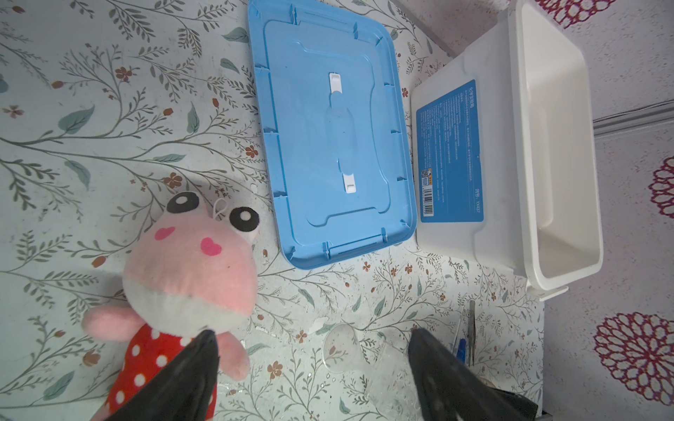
Operator: Hey, quick one: is the blue lid or the pink plush closer to the gripper's fingertips?
Robot: the pink plush
Operator: in the photo, does the pink plush have to go down or up to get to the blue printed label?
Robot: up
Operator: Consider the blue printed label. Is the pink plush to its right or its left in the image?
Robot: left
Operator: What depth direction, closer to the camera or farther from it, takes the pink plush to the blue printed label?
Robot: farther
